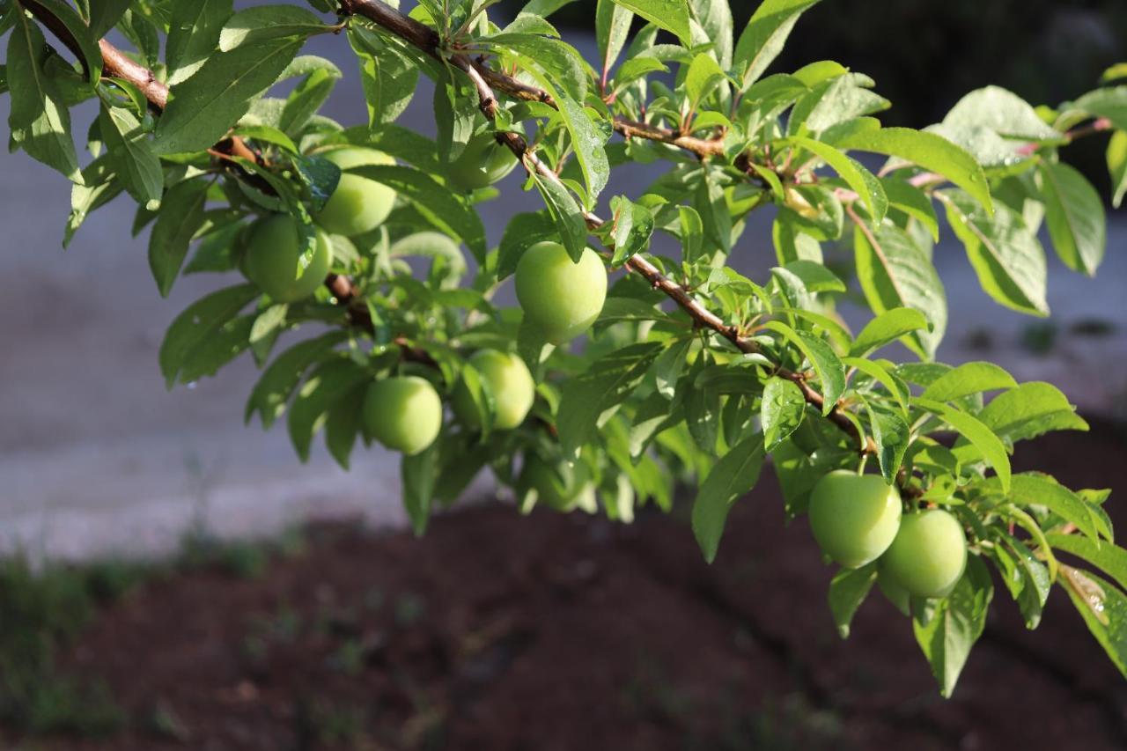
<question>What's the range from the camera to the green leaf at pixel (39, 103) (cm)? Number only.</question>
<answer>53.7</answer>
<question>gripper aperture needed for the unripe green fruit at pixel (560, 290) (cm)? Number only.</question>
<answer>2.9</answer>
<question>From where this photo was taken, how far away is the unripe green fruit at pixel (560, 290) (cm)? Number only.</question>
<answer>54.9</answer>
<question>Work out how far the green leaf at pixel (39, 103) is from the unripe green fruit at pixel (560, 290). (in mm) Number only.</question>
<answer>172</answer>
